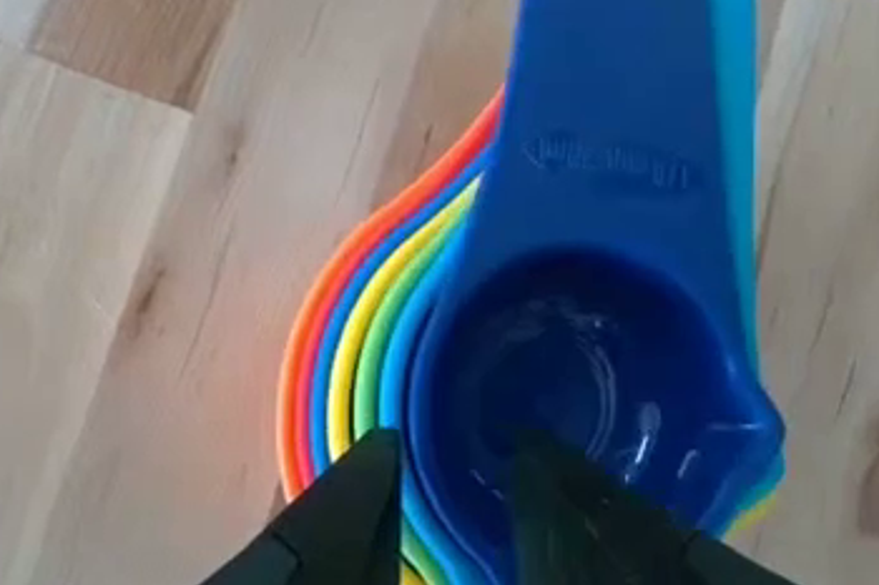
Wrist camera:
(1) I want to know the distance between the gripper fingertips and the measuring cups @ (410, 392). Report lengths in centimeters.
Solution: 1.4 cm
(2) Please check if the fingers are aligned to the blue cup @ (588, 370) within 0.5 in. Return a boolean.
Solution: false
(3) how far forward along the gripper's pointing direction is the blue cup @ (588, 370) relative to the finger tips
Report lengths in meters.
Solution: 0.027 m
